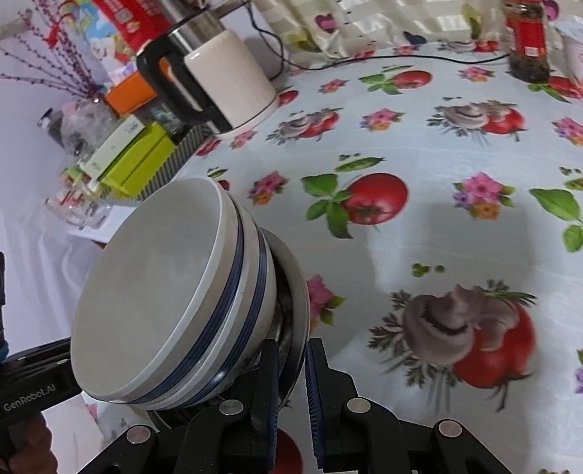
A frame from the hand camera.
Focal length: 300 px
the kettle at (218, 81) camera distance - 17.3 inches
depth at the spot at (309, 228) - 11.6 inches
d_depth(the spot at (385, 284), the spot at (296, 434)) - 1.6 inches
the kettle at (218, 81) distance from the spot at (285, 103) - 5.2 inches
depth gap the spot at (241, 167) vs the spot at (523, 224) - 9.7 inches
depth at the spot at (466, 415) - 5.4 inches
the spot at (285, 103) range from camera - 20.2 inches
